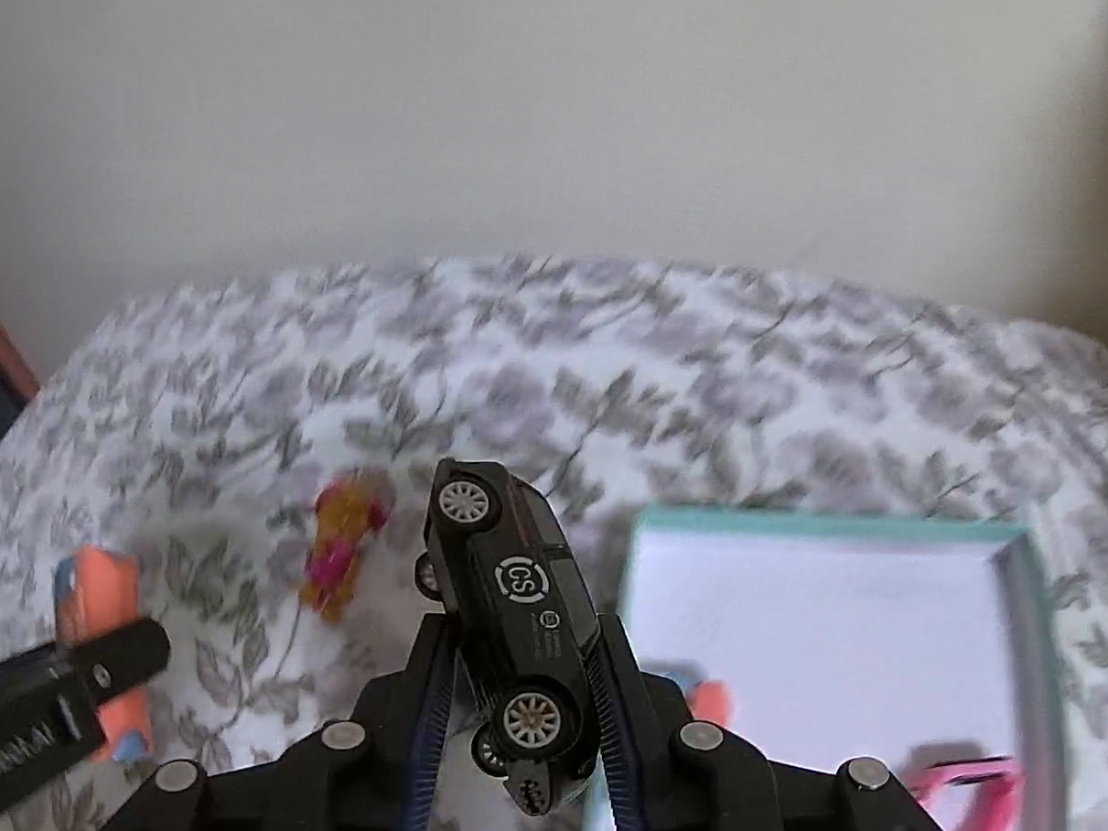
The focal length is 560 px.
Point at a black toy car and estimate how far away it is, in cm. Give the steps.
Location: (501, 570)
Edge pixels: (458, 648), (592, 604)
Apparent span = √((592 - 458)² + (648 - 604)²) = 141 px
Actual span ≈ 2.8 cm
Distance from the camera = focal length · actual span / apparent span = 560 · 2.8 / 141 = 11.1 cm
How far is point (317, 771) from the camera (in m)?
0.067
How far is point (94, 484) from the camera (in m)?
0.423
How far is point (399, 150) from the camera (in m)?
0.449
